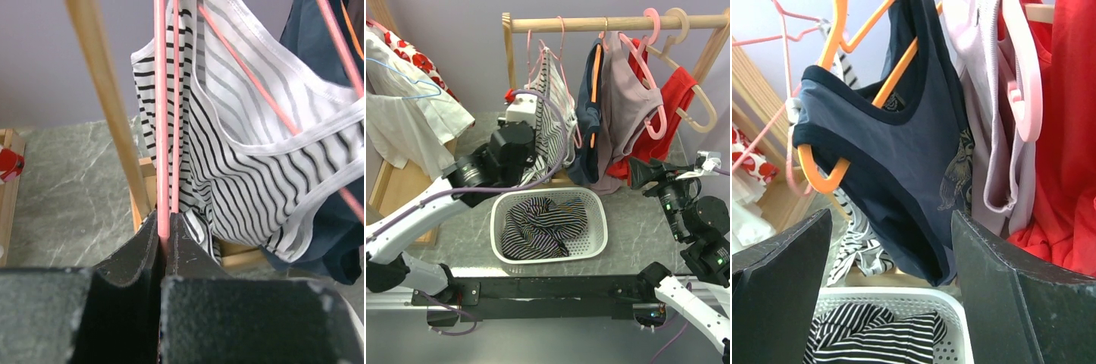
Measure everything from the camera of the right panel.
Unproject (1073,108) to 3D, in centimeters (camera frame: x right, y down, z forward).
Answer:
(16.1, -7.5, 30.7)

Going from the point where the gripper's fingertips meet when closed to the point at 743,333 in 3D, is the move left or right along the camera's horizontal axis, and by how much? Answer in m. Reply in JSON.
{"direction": "left", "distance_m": 0.027}

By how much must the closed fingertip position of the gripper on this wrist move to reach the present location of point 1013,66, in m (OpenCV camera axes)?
(0.089, -0.107, 0.082)

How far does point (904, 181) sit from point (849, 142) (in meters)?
0.097

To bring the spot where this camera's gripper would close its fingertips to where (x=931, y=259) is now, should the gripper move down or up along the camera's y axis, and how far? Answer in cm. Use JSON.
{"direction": "down", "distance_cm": 7.8}

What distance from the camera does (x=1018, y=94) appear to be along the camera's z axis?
229 mm

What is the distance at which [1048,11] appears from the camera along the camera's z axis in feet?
0.999

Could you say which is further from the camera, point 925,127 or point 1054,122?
point 925,127

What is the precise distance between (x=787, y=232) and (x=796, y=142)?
0.140 meters

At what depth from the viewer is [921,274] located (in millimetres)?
403

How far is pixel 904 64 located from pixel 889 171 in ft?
0.489

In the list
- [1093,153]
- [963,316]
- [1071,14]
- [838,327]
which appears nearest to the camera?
[1071,14]

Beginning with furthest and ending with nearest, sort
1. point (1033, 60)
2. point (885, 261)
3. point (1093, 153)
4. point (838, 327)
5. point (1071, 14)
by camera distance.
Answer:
point (885, 261), point (838, 327), point (1093, 153), point (1071, 14), point (1033, 60)

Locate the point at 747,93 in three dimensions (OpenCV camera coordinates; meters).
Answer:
(-0.237, -0.126, 0.410)

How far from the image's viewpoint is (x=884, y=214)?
330 millimetres

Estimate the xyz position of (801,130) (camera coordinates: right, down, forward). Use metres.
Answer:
(-0.089, -0.040, 0.229)

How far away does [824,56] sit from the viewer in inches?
10.29

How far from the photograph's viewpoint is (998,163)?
304 millimetres

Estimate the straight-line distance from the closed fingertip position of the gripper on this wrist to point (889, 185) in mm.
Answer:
159

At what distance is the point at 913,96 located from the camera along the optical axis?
14.68 inches

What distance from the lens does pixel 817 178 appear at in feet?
0.790

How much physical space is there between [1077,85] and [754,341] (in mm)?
319

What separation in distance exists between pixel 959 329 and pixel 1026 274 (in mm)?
427

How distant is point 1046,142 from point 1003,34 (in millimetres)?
203

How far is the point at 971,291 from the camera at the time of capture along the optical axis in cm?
10.7

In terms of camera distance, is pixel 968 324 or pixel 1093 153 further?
pixel 1093 153

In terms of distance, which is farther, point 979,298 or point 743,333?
point 979,298
